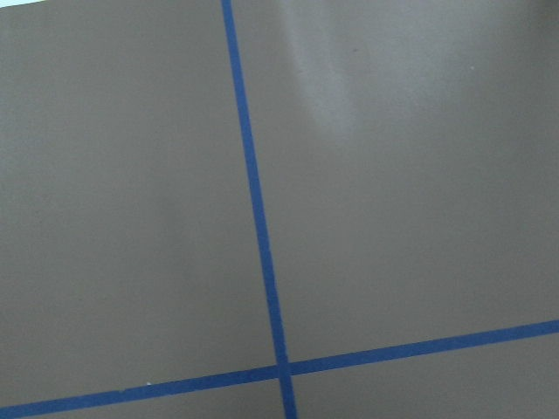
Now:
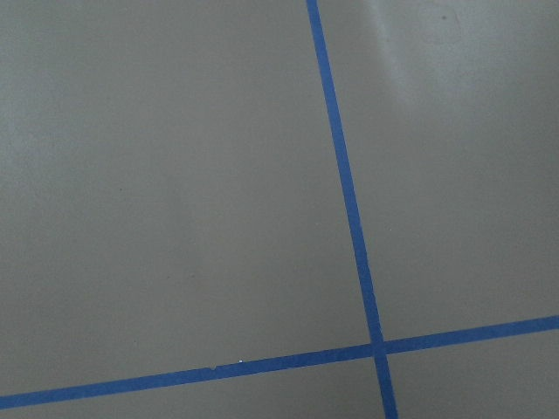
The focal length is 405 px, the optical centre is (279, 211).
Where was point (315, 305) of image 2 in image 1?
[224, 327]
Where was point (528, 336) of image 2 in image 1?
[429, 356]
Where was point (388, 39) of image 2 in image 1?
[303, 70]
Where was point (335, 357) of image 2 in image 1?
[242, 379]
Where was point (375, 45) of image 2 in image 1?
[290, 76]
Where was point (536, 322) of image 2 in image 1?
[437, 342]
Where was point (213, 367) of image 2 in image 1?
[122, 390]
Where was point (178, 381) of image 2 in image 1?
[87, 404]
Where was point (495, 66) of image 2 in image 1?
[403, 95]
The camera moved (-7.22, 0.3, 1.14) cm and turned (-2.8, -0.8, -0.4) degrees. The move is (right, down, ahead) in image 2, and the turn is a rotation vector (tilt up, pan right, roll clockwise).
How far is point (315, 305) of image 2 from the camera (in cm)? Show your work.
Same point in image 1: (224, 327)
Lens distortion: small
Corrected for the turn = (224, 327) rotated by (2.8, 0.8, 0.4) degrees = (230, 305)
Disparity in x = 230 - 315 = -85 px
Pixels from centre = 230 - 279 = -49 px
Depth = (focal length × move right - pixels from centre × move ahead) / disparity = (405 × (-7.22) - (-49) × 1.14) / (-85) = (-2924.1 - (-55.86)) / (-85) = -2868.24 / (-85) = 33.7 cm
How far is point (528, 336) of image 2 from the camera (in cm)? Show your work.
Same point in image 1: (429, 356)
Lens distortion: small
Corrected for the turn = (429, 356) rotated by (2.8, 0.8, 0.4) degrees = (432, 336)
Disparity in x = 432 - 528 = -96 px
Pixels from centre = 432 - 279 = 153 px
Depth = (focal length × move right - pixels from centre × move ahead) / disparity = (405 × (-7.22) - 153 × 1.14) / (-96) = (-2924.1 - 174.42) / (-96) = -3098.52 / (-96) = 32.3 cm
